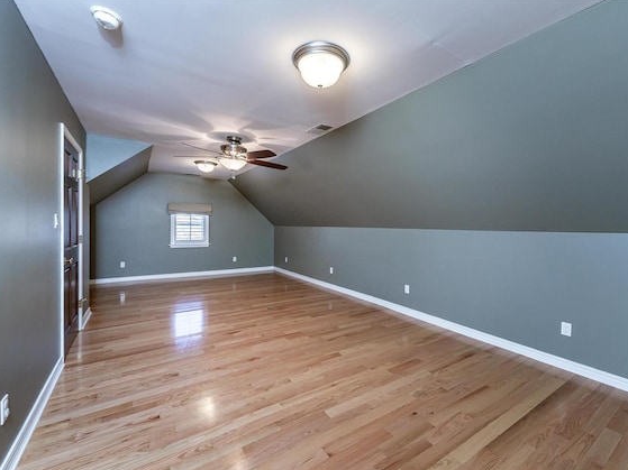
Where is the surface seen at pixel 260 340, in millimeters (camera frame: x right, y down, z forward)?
(-572, 1141, 3216)

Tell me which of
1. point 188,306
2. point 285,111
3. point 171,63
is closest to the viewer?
point 171,63

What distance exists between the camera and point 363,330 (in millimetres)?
3489

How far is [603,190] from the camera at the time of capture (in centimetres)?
204

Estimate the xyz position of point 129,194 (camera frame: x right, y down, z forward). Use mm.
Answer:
(-3777, -838, 6285)

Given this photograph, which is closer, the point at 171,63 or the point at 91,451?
the point at 91,451

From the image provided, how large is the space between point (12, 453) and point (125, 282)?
5.18 metres

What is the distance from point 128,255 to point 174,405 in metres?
5.16

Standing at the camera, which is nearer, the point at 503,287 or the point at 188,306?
the point at 503,287

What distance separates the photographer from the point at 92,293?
5309 mm

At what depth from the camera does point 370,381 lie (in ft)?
7.68

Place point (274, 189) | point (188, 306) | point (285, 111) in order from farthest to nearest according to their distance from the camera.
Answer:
point (274, 189), point (188, 306), point (285, 111)

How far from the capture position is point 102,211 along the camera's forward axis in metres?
6.07

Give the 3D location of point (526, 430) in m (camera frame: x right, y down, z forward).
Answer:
(1.32, 1.21, 1.75)

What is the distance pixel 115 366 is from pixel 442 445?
2.66 meters

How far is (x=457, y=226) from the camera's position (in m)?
3.41

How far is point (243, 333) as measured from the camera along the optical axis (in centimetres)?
342

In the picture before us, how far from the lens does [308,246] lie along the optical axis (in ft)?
21.2

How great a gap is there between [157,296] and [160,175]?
2795 mm

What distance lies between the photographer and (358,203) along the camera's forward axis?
4.29m

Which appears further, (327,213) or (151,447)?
(327,213)

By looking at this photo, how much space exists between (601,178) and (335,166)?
2627 mm

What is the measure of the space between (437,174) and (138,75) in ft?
8.93
